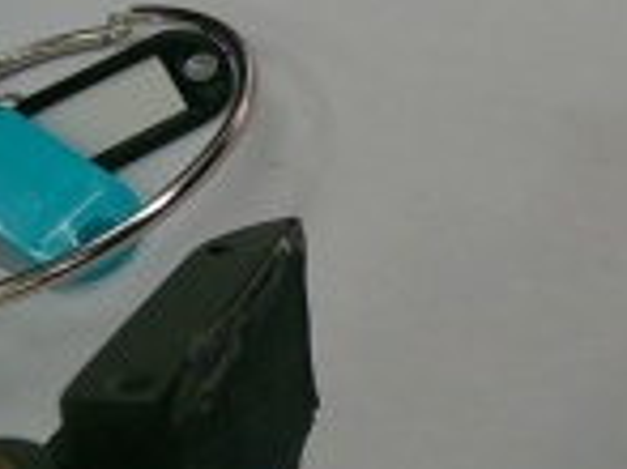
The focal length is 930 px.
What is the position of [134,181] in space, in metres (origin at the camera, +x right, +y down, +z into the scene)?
(-0.034, -0.011, 0.194)

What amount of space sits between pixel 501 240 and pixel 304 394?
0.244 ft

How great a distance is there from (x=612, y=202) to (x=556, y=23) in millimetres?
49

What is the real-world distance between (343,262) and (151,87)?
6.6 cm

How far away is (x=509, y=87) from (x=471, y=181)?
24 millimetres

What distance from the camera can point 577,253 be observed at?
0.503ft

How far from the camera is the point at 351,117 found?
0.616 feet

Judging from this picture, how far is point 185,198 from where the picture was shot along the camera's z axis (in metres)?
0.164

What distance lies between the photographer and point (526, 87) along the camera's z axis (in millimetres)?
179

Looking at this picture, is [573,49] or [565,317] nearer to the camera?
[565,317]

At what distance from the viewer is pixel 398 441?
144 millimetres

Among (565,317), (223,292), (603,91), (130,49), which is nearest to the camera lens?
(223,292)

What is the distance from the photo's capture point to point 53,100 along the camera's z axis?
0.211 metres

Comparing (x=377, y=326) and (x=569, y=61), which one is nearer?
(x=377, y=326)

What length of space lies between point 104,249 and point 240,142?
0.041 metres

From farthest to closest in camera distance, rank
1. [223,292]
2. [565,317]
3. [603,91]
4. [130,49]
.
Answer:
1. [130,49]
2. [603,91]
3. [565,317]
4. [223,292]

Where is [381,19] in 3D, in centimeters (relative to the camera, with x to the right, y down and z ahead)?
(1.5, -4.7, 20.3)

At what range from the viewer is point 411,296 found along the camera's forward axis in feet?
0.521

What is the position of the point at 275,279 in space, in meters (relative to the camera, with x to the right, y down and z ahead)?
(-0.003, 0.004, 0.089)

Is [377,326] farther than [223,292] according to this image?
Yes

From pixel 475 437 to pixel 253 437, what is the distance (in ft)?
0.219

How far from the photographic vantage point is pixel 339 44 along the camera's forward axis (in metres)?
0.201

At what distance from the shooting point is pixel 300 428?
0.307 ft
